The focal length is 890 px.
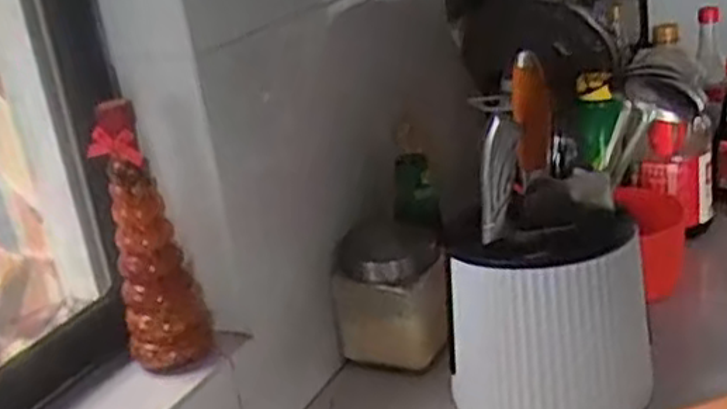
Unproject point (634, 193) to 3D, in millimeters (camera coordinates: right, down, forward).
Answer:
(325, -13, 1054)

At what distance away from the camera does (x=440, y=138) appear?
56.20 inches

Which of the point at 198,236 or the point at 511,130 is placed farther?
the point at 198,236

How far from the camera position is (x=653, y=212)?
3.524ft

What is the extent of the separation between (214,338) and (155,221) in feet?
0.436

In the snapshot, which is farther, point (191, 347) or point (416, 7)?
point (416, 7)

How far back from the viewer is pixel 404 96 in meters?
1.418

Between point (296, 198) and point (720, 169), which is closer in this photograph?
point (720, 169)

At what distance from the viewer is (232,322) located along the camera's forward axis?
2.788 ft

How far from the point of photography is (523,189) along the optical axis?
2.503 feet

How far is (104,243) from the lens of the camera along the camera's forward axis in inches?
33.22

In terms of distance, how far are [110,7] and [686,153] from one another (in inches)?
29.57

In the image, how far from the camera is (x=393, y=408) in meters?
0.921

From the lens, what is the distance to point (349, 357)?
3.192ft

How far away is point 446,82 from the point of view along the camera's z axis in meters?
1.373

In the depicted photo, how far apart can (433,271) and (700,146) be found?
1.475ft

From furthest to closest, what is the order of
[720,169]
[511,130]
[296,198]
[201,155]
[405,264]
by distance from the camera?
[296,198] > [720,169] > [405,264] > [201,155] > [511,130]

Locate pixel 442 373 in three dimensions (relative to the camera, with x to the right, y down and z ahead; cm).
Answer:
(8.2, 17.5, 92.3)

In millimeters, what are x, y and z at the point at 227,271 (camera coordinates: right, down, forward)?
(-127, 63, 831)

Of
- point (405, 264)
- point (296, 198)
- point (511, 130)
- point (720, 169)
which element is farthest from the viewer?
point (296, 198)

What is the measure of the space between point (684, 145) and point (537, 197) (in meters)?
0.469

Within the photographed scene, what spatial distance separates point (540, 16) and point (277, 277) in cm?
54.4

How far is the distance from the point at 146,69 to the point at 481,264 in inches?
13.12
